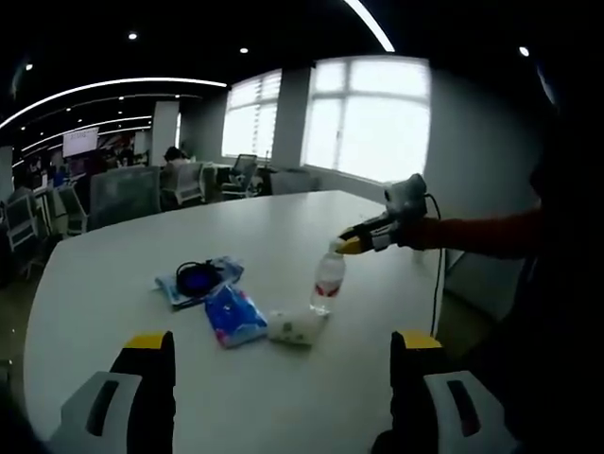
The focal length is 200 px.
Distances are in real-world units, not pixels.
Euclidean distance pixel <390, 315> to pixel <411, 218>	0.241 m
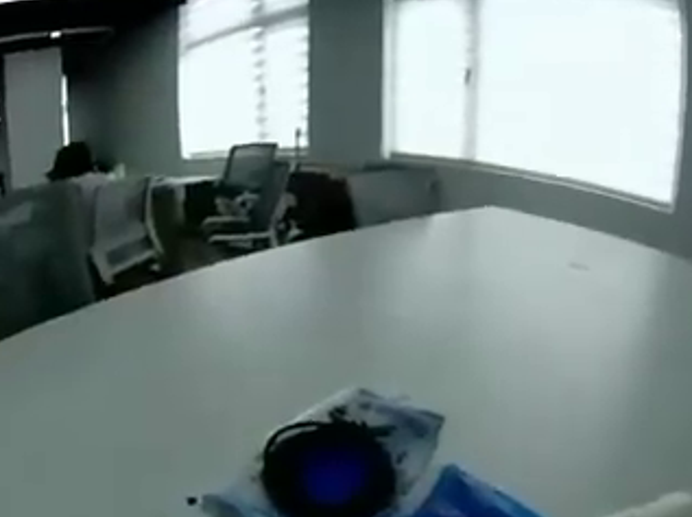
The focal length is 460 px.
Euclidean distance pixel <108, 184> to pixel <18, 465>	2.221 m
